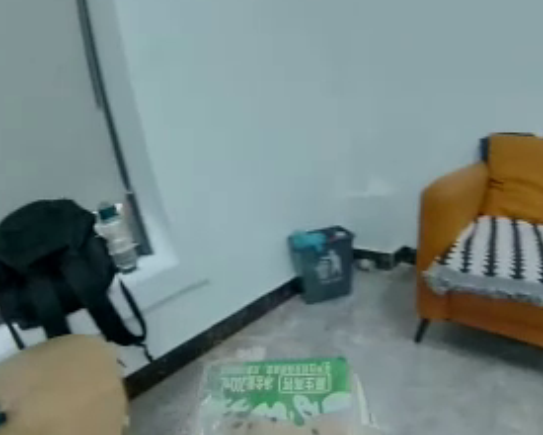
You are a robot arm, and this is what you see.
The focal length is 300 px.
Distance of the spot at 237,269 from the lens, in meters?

roughly 1.136 meters

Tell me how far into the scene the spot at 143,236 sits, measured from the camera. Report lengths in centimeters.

roughly 112.9 centimeters

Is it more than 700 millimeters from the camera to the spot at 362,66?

yes

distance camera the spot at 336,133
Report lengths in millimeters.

roughly 1484 millimeters

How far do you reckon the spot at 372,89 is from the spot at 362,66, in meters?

roughly 0.124 meters

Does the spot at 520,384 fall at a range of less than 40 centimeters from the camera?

no

